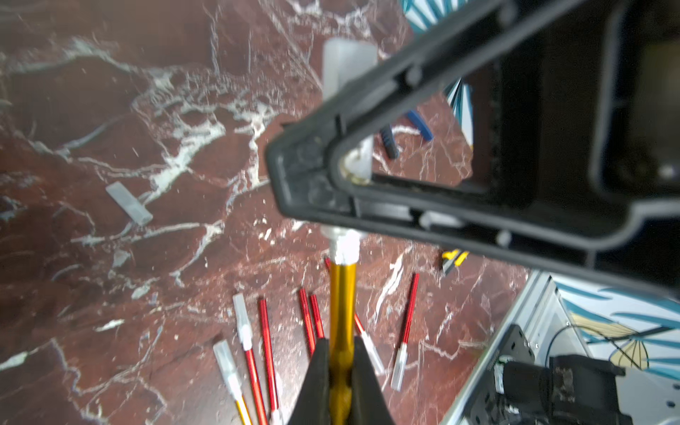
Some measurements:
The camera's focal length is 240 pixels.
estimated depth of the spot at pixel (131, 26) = 10.0 in
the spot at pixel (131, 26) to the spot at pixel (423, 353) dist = 20.1 in
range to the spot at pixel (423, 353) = 13.0 in
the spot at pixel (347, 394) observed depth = 3.0 in
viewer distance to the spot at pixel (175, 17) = 11.0 in
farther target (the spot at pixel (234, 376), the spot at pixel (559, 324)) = the spot at pixel (559, 324)
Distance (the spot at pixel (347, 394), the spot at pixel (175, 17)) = 15.4 in
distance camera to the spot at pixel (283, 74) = 13.2 in
